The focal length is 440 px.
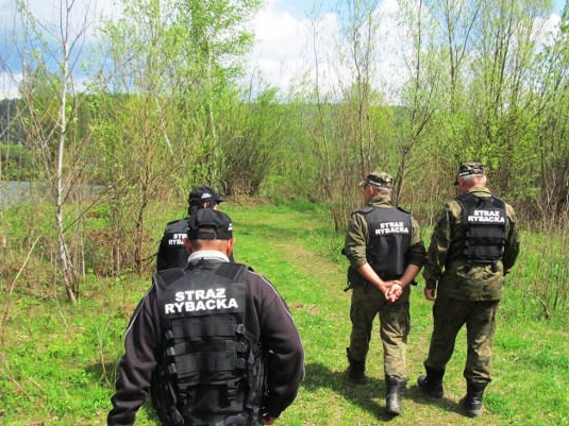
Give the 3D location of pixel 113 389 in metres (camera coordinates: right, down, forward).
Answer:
(-1.62, 1.67, 4.21)

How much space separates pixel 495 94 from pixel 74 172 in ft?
37.7

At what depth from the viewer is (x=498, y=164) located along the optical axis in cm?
1251

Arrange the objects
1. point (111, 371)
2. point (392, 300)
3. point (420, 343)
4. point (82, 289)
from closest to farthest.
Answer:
point (392, 300) → point (111, 371) → point (420, 343) → point (82, 289)

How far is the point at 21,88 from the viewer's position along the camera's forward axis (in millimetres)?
5463

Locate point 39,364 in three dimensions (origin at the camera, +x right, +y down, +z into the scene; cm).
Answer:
(-254, 158, 464)

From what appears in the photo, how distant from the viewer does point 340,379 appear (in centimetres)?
447

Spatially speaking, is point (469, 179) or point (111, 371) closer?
point (469, 179)

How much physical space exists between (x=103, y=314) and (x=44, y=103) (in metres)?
3.08

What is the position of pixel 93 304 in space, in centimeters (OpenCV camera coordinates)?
(-280, 134, 652)

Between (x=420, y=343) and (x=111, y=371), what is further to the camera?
(x=420, y=343)

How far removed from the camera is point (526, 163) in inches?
503

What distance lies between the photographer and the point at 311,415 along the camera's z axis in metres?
3.85

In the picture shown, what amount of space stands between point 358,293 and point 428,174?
8.27 metres

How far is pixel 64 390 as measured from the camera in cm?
412

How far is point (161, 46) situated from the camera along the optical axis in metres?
7.51

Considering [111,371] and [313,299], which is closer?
[111,371]

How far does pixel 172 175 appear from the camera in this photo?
7864 millimetres

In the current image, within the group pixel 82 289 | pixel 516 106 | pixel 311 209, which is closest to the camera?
pixel 82 289

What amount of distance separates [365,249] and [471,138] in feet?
33.4

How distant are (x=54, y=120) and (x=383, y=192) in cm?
440

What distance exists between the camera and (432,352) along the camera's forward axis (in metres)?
3.99

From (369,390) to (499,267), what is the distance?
5.53 ft
